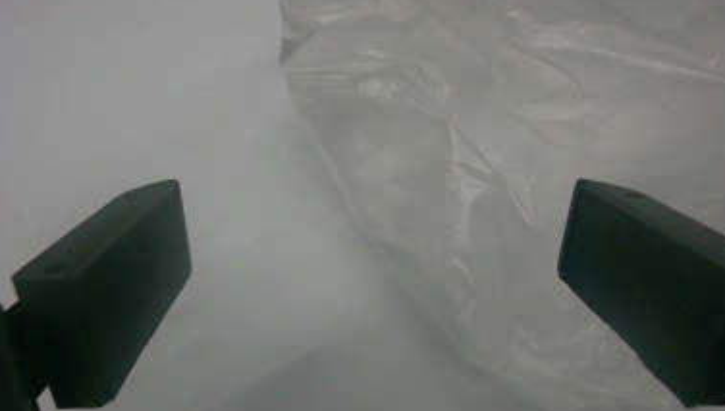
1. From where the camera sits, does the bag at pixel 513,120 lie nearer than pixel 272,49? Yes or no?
Yes.
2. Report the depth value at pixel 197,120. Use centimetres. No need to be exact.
Looking through the camera, pixel 197,120 is about 19 centimetres away.
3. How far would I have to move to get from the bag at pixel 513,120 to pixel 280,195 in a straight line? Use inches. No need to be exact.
In the real scene, the bag at pixel 513,120 and pixel 280,195 are separated by 3 inches, point to point.
